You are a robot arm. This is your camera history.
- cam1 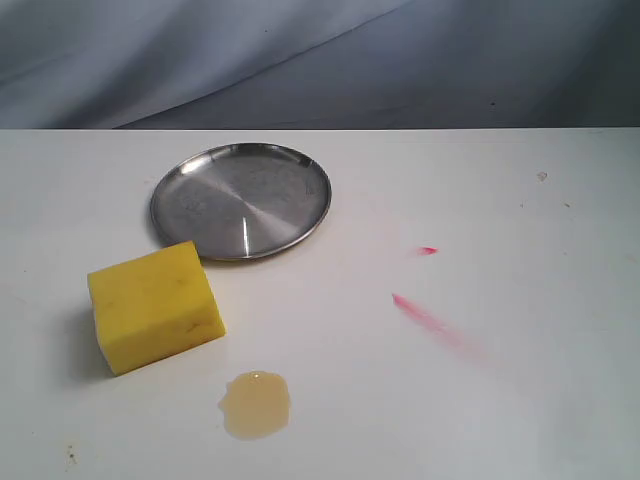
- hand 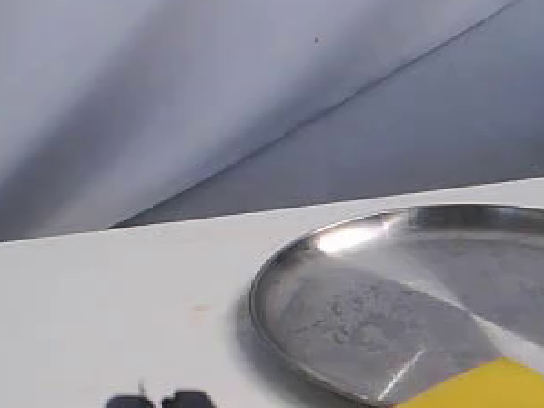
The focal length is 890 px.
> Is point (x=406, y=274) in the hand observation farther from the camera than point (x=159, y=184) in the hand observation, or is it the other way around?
point (x=159, y=184) in the hand observation
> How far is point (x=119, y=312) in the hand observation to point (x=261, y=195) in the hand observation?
0.408 metres
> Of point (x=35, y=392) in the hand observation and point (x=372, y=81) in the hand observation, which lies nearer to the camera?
point (x=35, y=392) in the hand observation
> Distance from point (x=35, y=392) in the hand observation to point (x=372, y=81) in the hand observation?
0.538 metres
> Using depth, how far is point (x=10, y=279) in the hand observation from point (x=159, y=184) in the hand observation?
0.306 metres
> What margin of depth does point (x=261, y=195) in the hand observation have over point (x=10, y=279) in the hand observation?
0.343 metres
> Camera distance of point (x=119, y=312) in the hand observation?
0.559 metres
